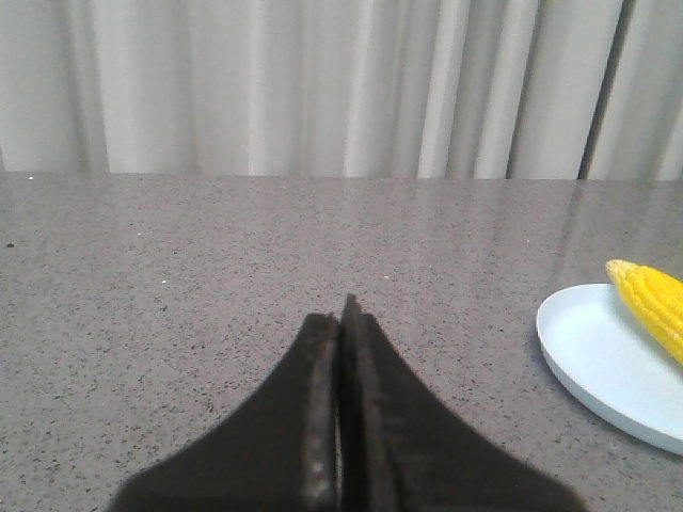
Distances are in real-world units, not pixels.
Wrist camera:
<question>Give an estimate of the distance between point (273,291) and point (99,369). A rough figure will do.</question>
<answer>0.15 meters</answer>
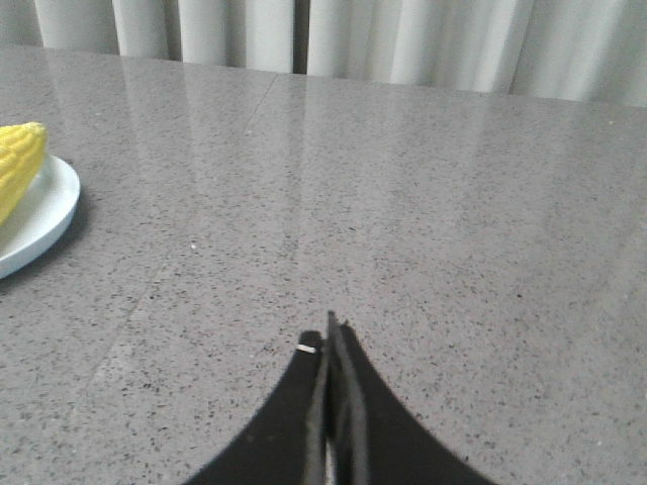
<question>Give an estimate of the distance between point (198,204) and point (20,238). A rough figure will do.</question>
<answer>0.12 meters</answer>
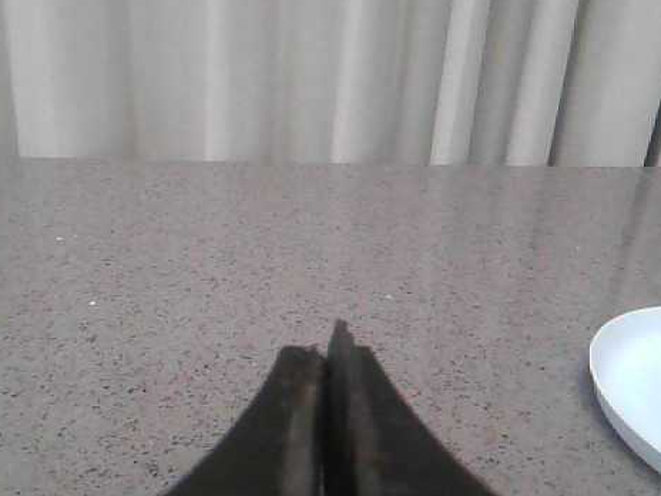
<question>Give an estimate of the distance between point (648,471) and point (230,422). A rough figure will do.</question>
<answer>0.21 meters</answer>
